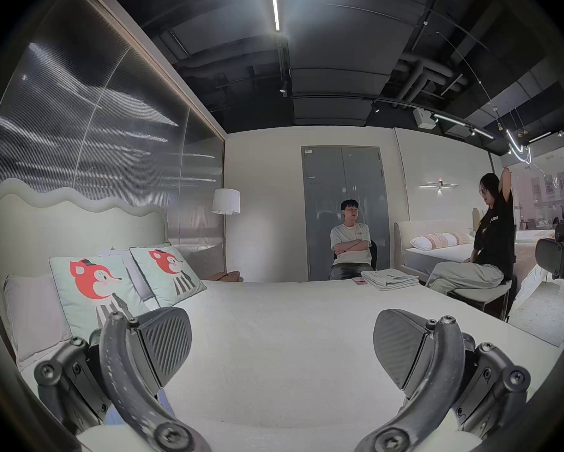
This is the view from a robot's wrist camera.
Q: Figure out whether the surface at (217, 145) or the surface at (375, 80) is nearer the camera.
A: the surface at (375, 80)
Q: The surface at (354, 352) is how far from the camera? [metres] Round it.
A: 0.4 metres
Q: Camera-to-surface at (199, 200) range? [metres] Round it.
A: 2.2 metres
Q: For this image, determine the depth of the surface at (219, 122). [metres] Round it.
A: 3.1 metres
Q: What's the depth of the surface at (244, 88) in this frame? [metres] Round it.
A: 2.8 metres
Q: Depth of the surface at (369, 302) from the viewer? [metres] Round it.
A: 0.8 metres
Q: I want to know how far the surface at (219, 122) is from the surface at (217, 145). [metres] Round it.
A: 0.8 metres
